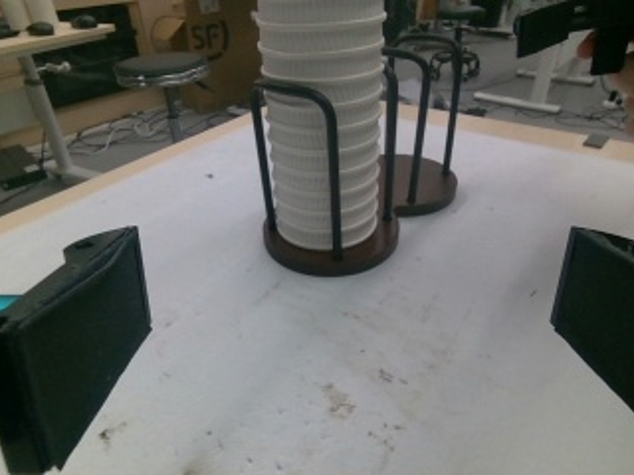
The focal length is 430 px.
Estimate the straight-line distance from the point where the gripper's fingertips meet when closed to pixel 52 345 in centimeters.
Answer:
7.2

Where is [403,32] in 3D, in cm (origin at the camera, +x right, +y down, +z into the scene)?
(74.5, -177.4, 370.1)

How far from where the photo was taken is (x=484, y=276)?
0.994 feet

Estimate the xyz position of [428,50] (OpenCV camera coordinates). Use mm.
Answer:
(919, -1540, 3523)

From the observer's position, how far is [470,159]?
0.469 metres

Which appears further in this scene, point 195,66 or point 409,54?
point 195,66

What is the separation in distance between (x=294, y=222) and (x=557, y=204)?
243mm

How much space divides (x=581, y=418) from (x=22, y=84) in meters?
2.022

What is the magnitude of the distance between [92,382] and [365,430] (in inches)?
6.70

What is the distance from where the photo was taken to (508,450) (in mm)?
198

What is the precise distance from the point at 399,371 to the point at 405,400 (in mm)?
19

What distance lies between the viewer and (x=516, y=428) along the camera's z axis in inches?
8.16

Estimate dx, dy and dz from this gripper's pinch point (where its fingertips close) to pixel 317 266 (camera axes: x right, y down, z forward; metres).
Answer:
(-0.008, 0.014, 0.188)

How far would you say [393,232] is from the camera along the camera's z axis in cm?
33.1

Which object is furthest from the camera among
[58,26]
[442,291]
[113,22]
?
[113,22]

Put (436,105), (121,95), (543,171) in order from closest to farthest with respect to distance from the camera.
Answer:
(543,171)
(436,105)
(121,95)

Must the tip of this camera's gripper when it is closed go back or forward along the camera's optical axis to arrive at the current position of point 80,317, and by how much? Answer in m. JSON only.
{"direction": "back", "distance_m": 0.050}

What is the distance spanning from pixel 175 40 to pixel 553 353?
2.544m

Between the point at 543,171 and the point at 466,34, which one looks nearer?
the point at 543,171

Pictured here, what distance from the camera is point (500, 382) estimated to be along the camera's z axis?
228 mm

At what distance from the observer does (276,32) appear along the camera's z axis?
240 millimetres

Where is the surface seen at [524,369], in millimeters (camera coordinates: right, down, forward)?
(113, 72, 236)

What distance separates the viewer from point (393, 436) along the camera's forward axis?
20.5 cm

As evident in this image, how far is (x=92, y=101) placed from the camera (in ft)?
7.914

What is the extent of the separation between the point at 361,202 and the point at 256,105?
9.6 centimetres

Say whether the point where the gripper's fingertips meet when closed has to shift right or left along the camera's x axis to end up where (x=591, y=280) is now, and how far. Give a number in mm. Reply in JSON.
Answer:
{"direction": "right", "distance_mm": 40}

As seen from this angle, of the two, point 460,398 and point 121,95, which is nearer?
point 460,398
